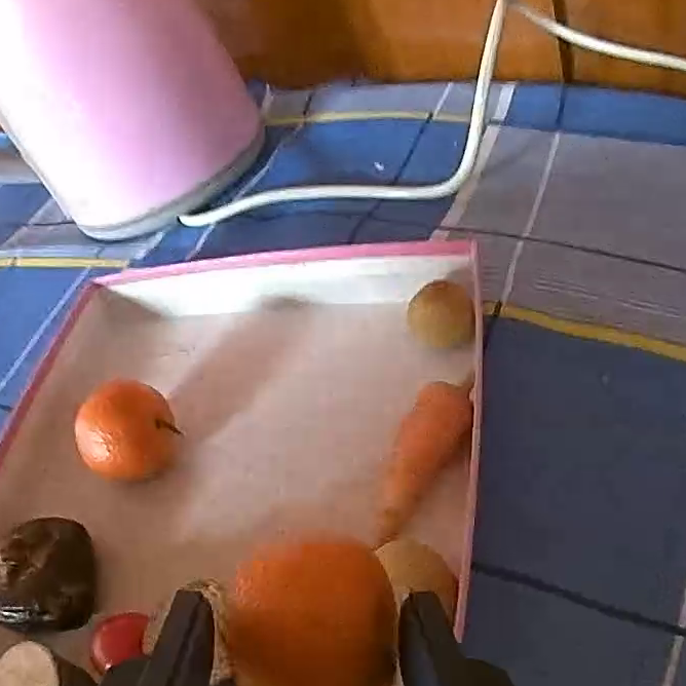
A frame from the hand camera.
How wide is the pale round fruit, for grasping purposes? Tell me briefly.
I'd estimate 2.6 centimetres.
The pale round fruit — depth? Tell me briefly.
The pale round fruit sits about 22.6 centimetres away.
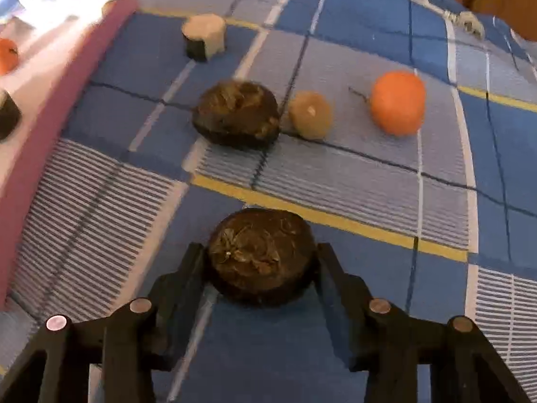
How wide is the dark brown round fruit, for grasping purposes? Tell me briefly.
I'd estimate 4.2 centimetres.
The tan ball — depth? Tell me briefly.
The tan ball sits about 15.5 centimetres away.
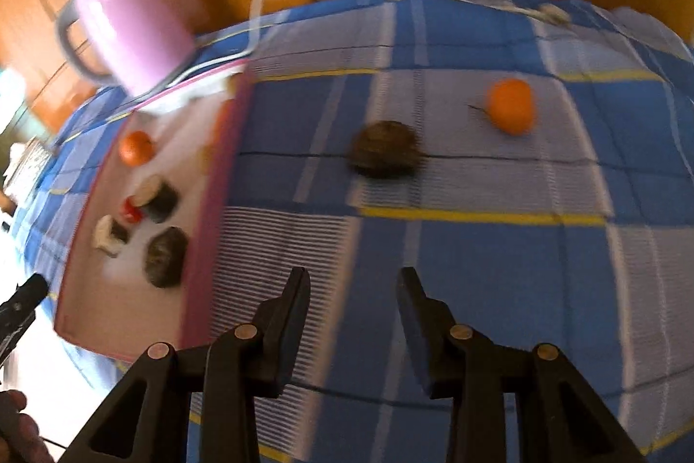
How wide is the dark fruit, for grasping purposes? Tell me briefly.
I'd estimate 4.6 centimetres.
The dark fruit — depth? Tell me briefly.
The dark fruit sits about 18.2 centimetres away.
